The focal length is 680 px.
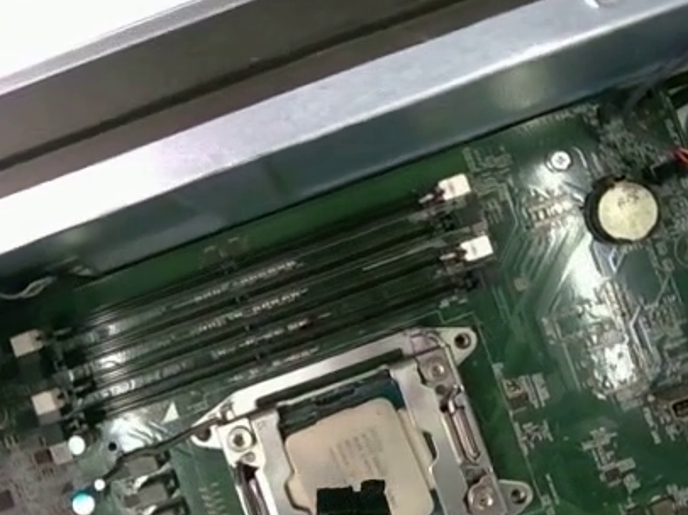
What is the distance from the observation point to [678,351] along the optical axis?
0.23 m

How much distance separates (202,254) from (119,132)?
150 mm

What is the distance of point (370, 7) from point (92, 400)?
18.7cm

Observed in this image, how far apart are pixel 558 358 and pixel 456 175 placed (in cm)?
7.1

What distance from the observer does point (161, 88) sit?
80mm

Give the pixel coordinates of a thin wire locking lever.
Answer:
(173, 441)

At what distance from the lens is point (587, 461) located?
0.761 ft

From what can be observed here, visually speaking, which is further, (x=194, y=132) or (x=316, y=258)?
(x=316, y=258)

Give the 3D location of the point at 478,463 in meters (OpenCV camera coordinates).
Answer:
(0.045, 0.068, 0.225)

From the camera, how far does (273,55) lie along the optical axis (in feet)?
0.26

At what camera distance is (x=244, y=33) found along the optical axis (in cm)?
8.1

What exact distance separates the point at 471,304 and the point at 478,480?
0.192 feet

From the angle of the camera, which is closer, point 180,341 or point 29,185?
point 29,185

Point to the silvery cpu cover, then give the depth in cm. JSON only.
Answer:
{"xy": [466, 426], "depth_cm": 22.5}

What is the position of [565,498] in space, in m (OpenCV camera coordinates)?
(0.075, 0.082, 0.232)

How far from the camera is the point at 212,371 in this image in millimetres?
229

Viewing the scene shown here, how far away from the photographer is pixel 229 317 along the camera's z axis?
0.750ft

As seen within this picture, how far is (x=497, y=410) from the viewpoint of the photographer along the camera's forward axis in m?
0.23
